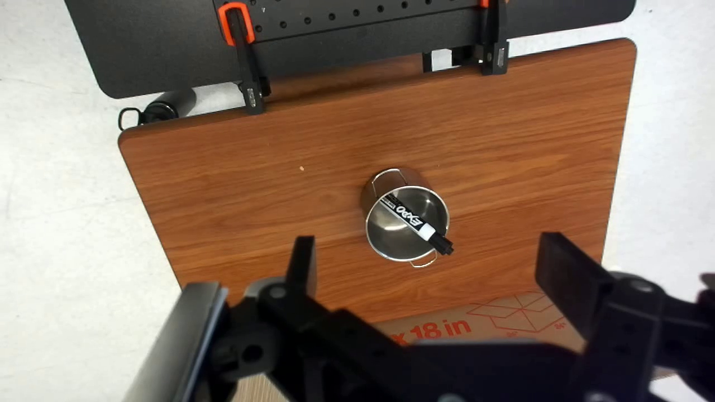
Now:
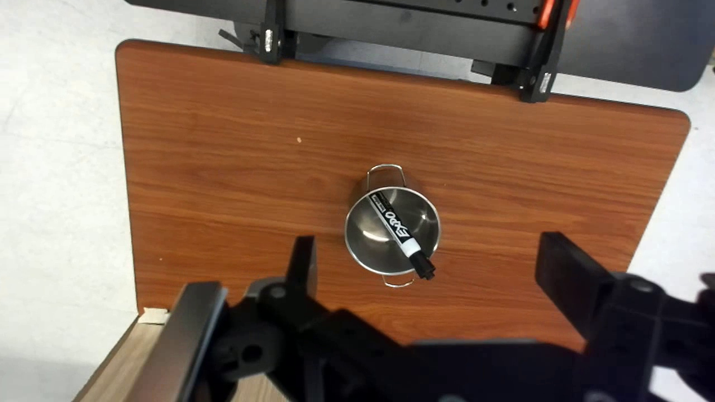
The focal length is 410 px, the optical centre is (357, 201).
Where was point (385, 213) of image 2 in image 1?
[396, 209]
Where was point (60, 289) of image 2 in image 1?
[112, 341]
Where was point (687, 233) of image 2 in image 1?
[668, 111]
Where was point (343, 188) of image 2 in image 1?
[352, 196]
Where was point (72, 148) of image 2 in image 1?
[77, 213]
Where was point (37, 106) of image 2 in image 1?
[30, 185]
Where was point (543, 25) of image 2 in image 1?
[485, 5]
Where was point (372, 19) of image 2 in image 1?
[333, 45]
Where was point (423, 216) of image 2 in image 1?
[428, 201]
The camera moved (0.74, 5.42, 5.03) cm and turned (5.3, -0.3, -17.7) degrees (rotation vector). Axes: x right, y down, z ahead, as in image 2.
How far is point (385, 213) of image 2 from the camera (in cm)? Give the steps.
Same point in image 1: (396, 209)
Lens distortion: small
Corrected for the turn = (396, 209) rotated by (-5.3, 0.3, 17.7) degrees = (388, 258)
Shift in y = 258 - 213 = 45 px
Pixels from centre = 258 - 201 = 57 px
Depth = (focal length × move down - pixels from centre × move ahead) / shift = (410 × 5.42 - 57 × 5.03) / 45 = (2222.2 - 286.71) / 45 = 1935.49 / 45 = 43.0 cm
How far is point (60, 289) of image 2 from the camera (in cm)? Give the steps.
Same point in image 1: (112, 341)
Lens distortion: small
Corrected for the turn = (112, 341) rotated by (-5.3, 0.3, 17.7) degrees = (71, 299)
Shift in x = 71 - 60 = 11 px
Pixels from centre = 71 - 357 = -286 px
Depth = (focal length × move right - pixels from centre × move ahead) / shift = (410 × 0.74 - (-286) × 5.03) / 11 = (303.4 - (-1438.58)) / 11 = 1741.98 / 11 = 158.4 cm
